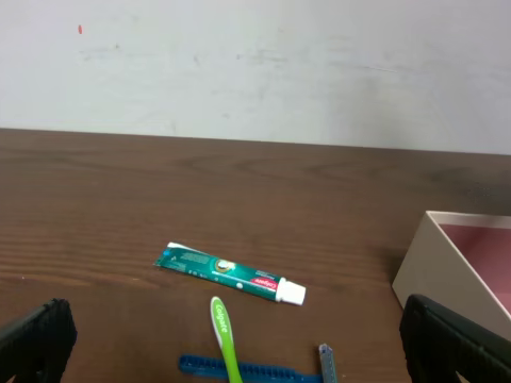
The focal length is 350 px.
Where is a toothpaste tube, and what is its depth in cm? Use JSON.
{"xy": [182, 260], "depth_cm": 33.4}
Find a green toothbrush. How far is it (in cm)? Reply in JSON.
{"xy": [218, 310], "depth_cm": 28.0}
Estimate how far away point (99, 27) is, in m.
0.516
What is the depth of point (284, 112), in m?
0.595
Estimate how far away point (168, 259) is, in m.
0.339
